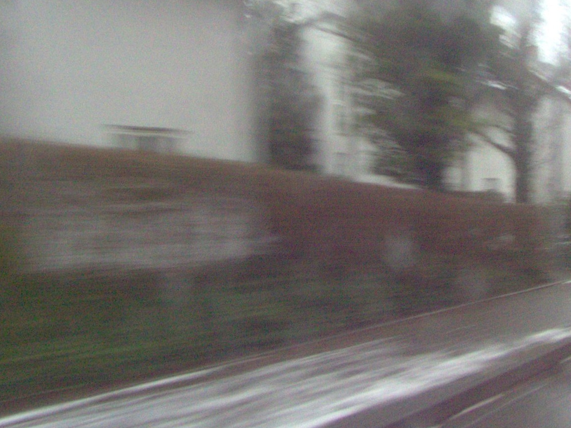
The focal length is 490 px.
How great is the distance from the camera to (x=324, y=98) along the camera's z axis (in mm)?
15630

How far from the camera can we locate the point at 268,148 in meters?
17.0

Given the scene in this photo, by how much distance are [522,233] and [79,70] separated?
663 centimetres

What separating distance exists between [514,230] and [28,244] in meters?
6.51

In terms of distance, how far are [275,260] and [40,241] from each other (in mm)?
2044

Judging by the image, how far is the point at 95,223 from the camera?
3.59 metres

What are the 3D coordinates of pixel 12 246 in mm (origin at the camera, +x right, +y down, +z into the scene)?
(-1858, 210, 3606)

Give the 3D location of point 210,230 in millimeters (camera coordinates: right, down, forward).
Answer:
(-587, 125, 4012)

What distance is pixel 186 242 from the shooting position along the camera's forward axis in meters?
4.03

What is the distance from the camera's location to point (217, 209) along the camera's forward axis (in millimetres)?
4277

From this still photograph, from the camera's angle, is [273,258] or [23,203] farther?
[273,258]

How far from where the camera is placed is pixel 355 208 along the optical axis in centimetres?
506

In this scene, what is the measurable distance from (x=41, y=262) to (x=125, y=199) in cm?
67

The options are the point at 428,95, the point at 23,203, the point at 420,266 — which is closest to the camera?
the point at 23,203

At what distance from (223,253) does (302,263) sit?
0.78m

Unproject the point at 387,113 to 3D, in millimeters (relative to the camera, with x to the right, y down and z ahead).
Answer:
(1797, -1682, 8414)

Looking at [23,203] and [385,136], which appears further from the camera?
[385,136]

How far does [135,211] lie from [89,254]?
17.4 inches

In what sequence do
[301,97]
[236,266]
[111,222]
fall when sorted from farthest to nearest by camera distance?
[301,97]
[236,266]
[111,222]

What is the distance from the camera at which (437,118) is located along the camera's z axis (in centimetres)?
752

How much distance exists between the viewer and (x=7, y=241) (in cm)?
352

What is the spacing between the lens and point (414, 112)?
8.07 metres
